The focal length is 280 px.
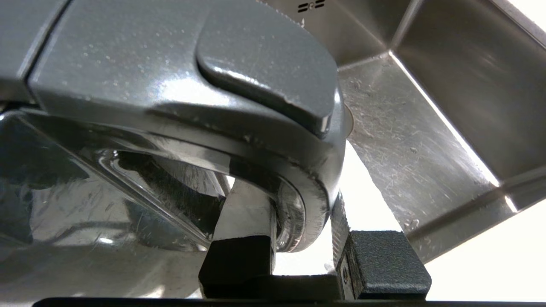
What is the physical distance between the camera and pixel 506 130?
1.534 feet

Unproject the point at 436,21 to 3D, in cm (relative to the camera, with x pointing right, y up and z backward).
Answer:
(30.6, 25.1, -51.5)

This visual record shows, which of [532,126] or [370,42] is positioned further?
[370,42]

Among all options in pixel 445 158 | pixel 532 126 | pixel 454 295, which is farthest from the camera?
pixel 445 158

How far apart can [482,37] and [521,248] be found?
1.204ft

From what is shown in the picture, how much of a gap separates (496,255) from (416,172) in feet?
0.97

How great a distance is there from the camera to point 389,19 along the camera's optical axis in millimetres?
534

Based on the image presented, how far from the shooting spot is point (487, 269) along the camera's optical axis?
23.9 centimetres

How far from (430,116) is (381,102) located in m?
0.10

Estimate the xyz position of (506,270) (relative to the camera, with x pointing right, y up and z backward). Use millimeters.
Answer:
(204, -101, -239)

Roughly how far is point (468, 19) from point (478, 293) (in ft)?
1.46

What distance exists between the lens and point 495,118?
18.81 inches

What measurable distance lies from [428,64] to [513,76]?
157mm

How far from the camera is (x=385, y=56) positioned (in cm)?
62.6

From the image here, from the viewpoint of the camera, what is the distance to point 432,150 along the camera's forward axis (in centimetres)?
54.6

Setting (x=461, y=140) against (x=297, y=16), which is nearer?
(x=297, y=16)

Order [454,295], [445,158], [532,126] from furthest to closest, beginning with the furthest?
[445,158], [532,126], [454,295]

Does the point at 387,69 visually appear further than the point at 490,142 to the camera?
Yes

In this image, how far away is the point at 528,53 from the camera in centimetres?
40.6

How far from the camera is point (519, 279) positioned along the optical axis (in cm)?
23.6

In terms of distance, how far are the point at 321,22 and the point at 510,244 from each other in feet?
1.30

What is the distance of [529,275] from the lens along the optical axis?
238 mm

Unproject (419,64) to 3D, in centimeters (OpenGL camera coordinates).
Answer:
(30.9, 19.2, -58.1)
